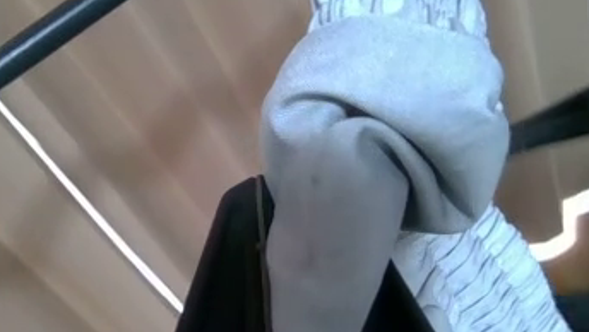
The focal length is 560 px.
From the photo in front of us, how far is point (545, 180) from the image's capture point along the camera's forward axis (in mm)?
1173

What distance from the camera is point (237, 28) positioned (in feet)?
2.187

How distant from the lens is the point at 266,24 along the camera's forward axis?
68.6 centimetres

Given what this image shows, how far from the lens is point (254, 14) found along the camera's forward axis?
672 millimetres

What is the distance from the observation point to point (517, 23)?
91.6cm

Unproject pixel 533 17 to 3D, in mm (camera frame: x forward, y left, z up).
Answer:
(933, -371, 230)

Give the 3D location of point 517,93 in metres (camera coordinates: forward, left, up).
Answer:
(0.997, -0.375, 0.121)

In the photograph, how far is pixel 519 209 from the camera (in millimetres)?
1176

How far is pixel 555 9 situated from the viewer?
3.131 ft

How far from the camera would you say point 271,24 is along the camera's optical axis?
2.259 ft

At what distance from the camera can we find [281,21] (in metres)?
0.693
